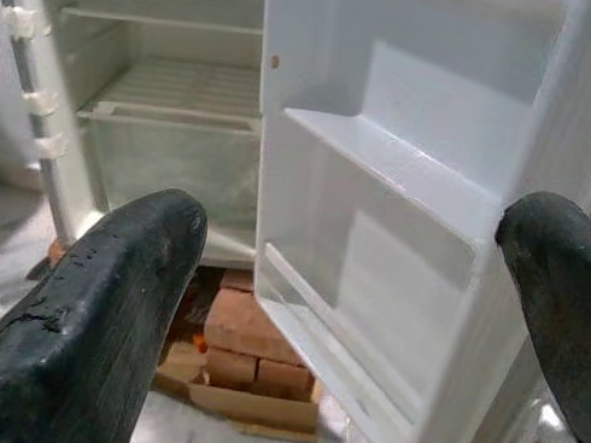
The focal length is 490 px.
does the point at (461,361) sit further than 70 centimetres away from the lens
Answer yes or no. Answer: No
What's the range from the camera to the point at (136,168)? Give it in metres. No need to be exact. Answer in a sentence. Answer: The depth of the point at (136,168) is 0.91 metres.
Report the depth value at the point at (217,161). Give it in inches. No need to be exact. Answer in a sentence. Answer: The z-distance from the camera to the point at (217,161) is 35 inches.
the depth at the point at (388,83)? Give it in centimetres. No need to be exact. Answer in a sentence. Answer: In camera coordinates, the point at (388,83) has a depth of 52 centimetres.
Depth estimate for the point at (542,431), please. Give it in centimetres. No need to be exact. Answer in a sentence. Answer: The point at (542,431) appears at a camera distance of 53 centimetres.
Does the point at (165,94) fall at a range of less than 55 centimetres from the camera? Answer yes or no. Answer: No
